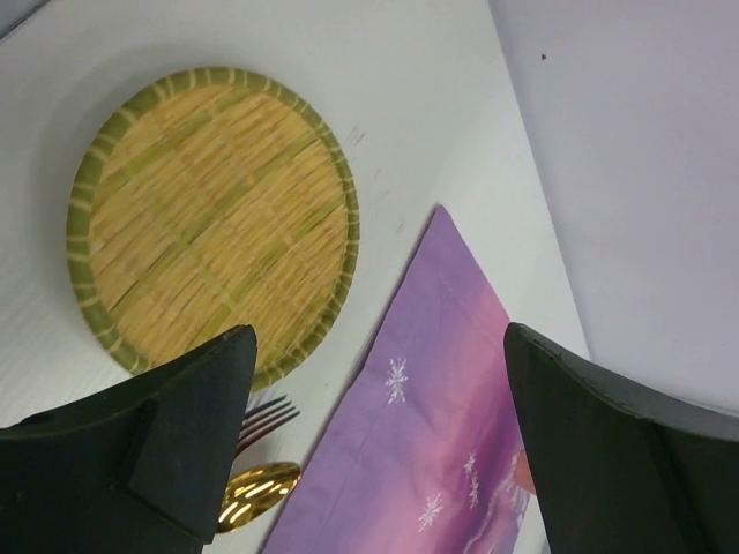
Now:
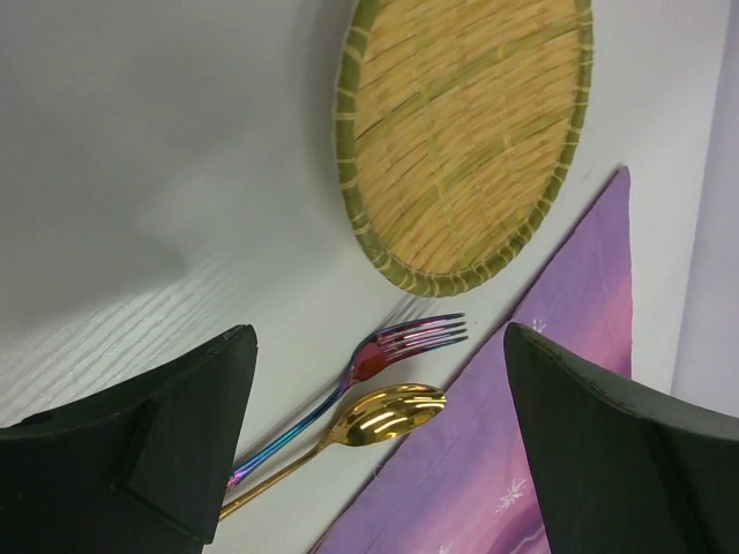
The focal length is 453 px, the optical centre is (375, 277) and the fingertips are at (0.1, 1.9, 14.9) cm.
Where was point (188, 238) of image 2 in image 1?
out of view
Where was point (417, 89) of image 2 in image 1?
[170, 241]
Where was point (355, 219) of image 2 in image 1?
[132, 369]
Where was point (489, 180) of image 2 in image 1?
[282, 277]
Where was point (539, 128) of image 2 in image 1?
[318, 220]
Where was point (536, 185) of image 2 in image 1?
[333, 264]
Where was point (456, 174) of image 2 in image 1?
[244, 286]
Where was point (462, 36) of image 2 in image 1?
[203, 185]
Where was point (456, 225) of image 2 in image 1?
[259, 325]
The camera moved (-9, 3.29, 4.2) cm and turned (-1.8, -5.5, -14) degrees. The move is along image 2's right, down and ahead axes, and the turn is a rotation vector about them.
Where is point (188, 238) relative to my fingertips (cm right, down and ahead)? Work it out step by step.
Same point in image 1: out of view, so can't triangulate
Depth ~ 15.7 cm
Right of the camera = (x - centre x) * depth / focal length = (188 - 375) * 15.7 / 453 = -6.5 cm
Down from the camera = (y - centre y) * depth / focal length = (238 - 277) * 15.7 / 453 = -1.4 cm
From the fingertips = (right, down, depth) - fingertips = (-6.5, -1.4, 15.7) - (0.1, 1.9, 14.9) = (-6.6, -3.3, 0.8) cm
Between the fingers? no
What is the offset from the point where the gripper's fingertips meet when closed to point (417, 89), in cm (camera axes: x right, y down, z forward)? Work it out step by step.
Same point in image 1: (170, 241)
Lens distortion: small
With the camera's turn undone = (170, 241) rotated by (1.8, 5.5, 14) degrees = (235, 186)
Parallax in x = 235 - 417 = -182 px
Pixels from centre = 235 - 375 = -140 px
Depth = (focal length * move right - pixels from centre * move ahead) / parallax = (453 * (-9) - (-140) * 4.2) / (-182) = (-4077 - (-588)) / (-182) = -3489 / (-182) = 19.2 cm
Right of the camera = (x - centre x) * depth / focal length = (417 - 375) * 19.2 / 453 = 1.8 cm
Down from the camera = (y - centre y) * depth / focal length = (89 - 277) * 19.2 / 453 = -8.0 cm
From the fingertips = (right, down, depth) - fingertips = (1.8, -8.0, 19.2) - (0.1, 1.9, 14.9) = (1.7, -9.9, 4.3) cm
Between the fingers? no
